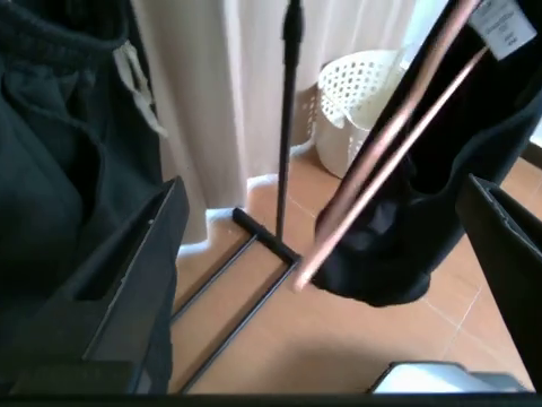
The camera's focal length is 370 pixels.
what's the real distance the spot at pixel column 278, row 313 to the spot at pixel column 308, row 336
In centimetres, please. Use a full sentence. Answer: The straight-line distance between the spot at pixel column 278, row 313 and the spot at pixel column 308, row 336 is 11.5 centimetres.
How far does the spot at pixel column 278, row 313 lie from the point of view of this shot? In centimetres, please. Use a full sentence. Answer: From the viewpoint of this photo, the spot at pixel column 278, row 313 is 113.4 centimetres away.
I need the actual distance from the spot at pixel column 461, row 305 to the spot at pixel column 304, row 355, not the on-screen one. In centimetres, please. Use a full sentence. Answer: Going straight from the spot at pixel column 461, row 305 to the spot at pixel column 304, row 355 covers 53.6 centimetres.
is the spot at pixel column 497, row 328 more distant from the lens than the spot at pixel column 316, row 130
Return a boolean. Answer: false
